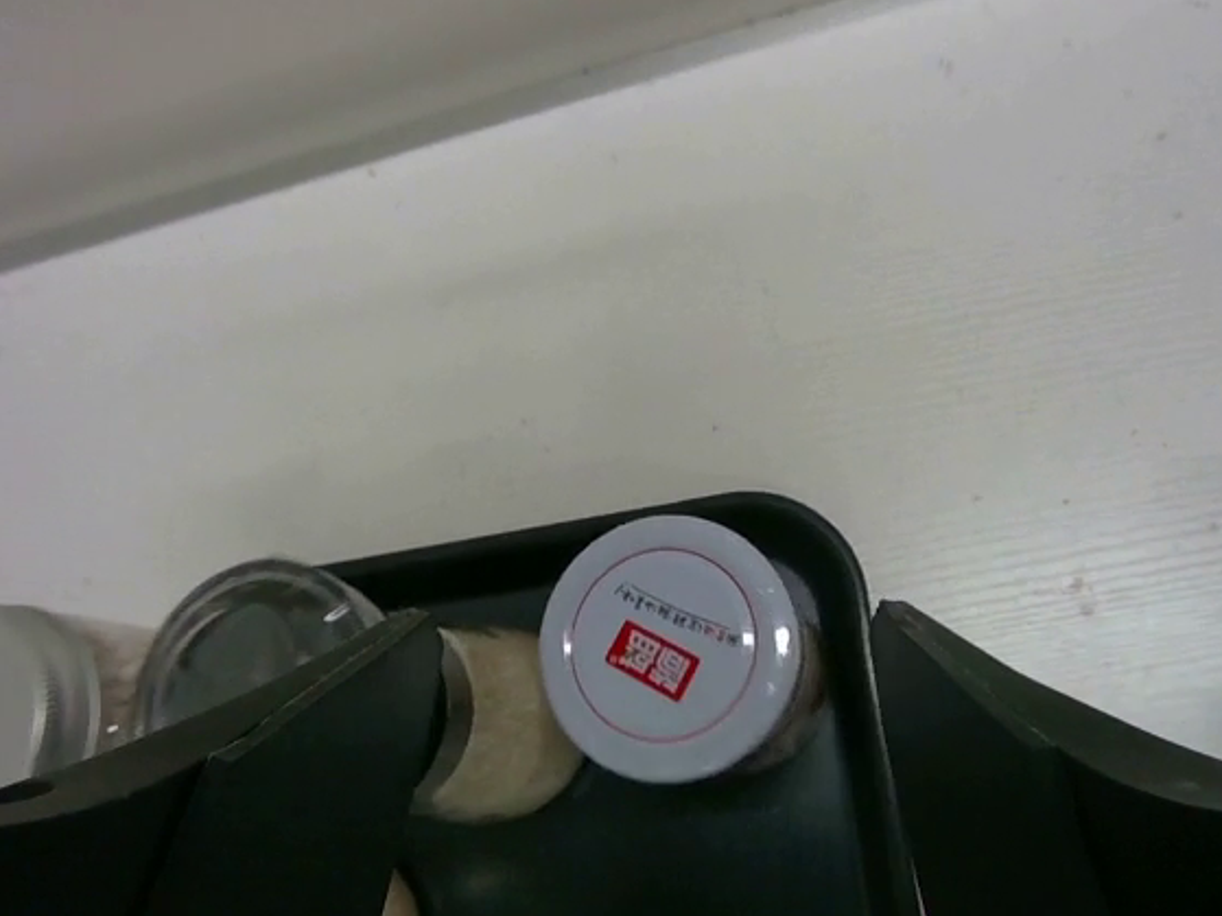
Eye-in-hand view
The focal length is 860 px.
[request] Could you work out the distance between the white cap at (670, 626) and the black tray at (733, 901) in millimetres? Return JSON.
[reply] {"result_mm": 120}
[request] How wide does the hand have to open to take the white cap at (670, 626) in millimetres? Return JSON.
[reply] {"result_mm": 60}
